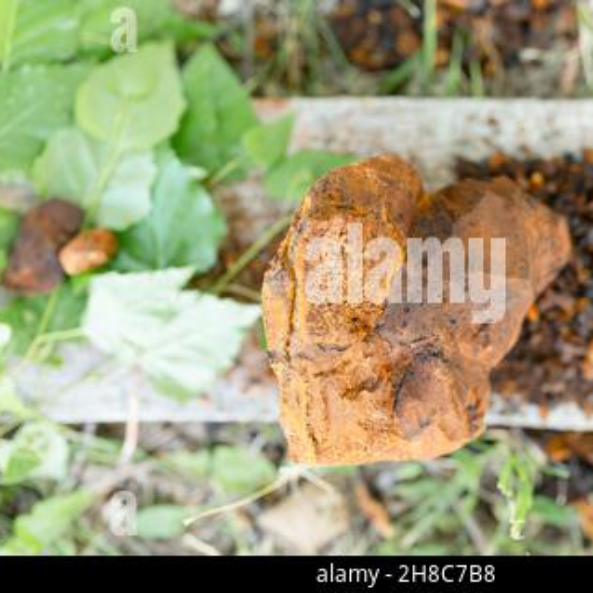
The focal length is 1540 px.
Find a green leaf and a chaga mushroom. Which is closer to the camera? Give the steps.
Green leaf: pixel (166, 328), depth ≈ 61.7 cm
Chaga mushroom: pixel (378, 316), depth ≈ 51.8 cm
Compare the depths: 51.8 < 61.7
Closer: chaga mushroom
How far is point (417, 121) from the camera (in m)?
0.663
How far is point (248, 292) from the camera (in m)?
0.646
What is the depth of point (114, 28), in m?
0.628
